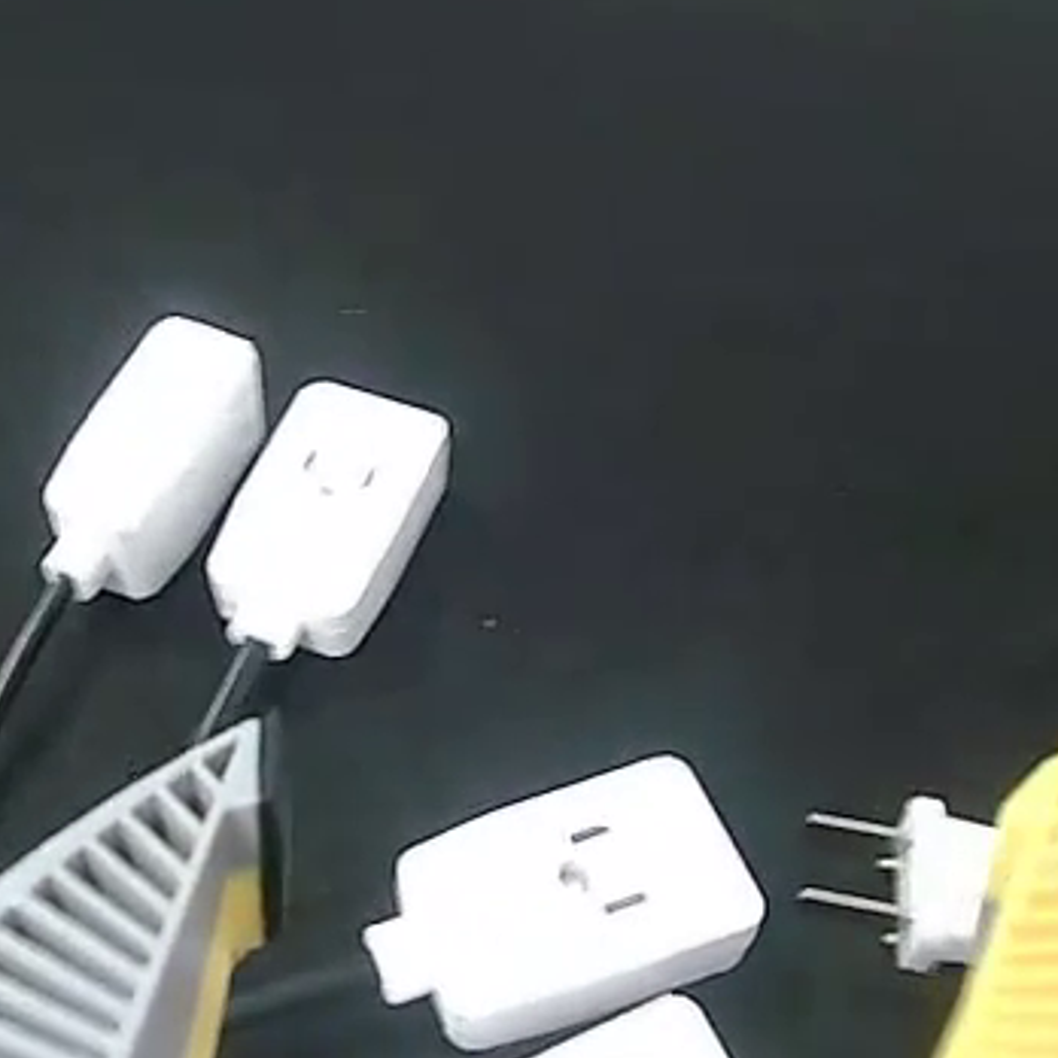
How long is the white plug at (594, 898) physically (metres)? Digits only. 0.061
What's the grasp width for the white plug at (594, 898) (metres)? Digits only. 0.034
